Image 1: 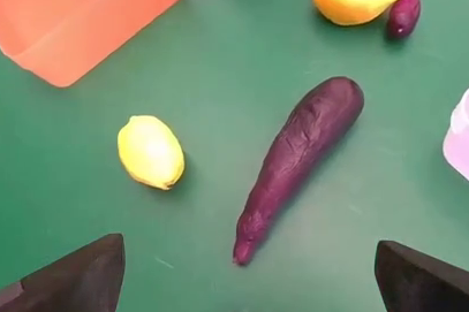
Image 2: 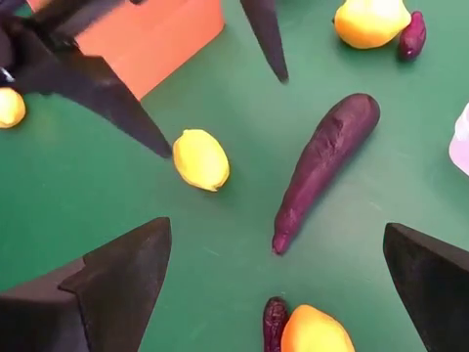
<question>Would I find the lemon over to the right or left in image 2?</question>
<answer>right</answer>
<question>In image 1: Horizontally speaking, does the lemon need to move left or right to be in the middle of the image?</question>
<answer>left</answer>
